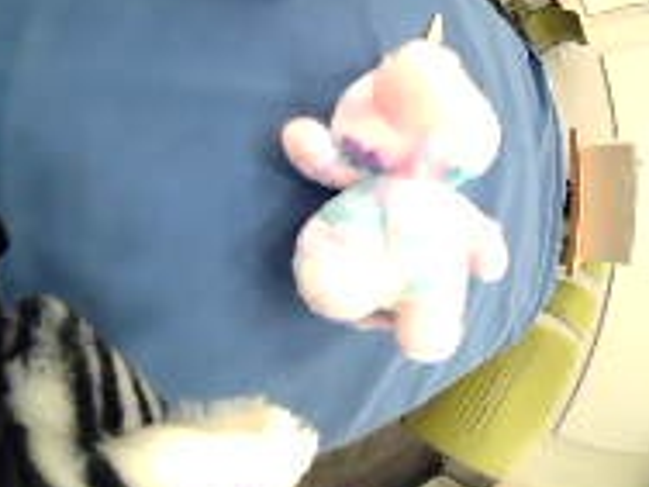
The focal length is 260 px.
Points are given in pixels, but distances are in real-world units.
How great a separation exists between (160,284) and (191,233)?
2.5cm

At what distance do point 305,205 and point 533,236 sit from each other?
346 mm

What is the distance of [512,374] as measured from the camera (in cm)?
64.4

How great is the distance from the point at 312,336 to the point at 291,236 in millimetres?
57

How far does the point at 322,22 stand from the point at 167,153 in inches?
4.31

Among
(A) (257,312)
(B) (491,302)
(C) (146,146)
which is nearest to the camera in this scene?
(C) (146,146)

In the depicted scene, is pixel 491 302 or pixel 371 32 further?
pixel 491 302

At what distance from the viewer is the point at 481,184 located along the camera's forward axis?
0.212m

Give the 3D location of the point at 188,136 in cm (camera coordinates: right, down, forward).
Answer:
(-5.4, -4.3, 9.0)

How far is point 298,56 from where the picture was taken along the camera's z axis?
0.109m

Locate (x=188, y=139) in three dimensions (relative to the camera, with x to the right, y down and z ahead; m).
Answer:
(-0.054, -0.041, 0.091)

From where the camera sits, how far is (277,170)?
0.375 feet

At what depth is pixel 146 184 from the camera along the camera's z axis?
0.279 feet

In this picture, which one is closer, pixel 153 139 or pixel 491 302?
pixel 153 139

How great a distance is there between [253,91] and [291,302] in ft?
0.335

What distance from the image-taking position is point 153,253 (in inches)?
3.56

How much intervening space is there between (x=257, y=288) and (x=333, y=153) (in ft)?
0.226

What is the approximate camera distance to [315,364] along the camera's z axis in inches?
5.67

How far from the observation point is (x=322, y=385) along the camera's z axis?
14.9 centimetres

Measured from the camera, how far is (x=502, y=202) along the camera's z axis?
9.34 inches

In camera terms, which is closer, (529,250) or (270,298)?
(270,298)

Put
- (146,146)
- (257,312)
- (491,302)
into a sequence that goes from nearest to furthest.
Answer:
(146,146) < (257,312) < (491,302)

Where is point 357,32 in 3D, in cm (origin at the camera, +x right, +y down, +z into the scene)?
(2.3, -12.4, 12.5)
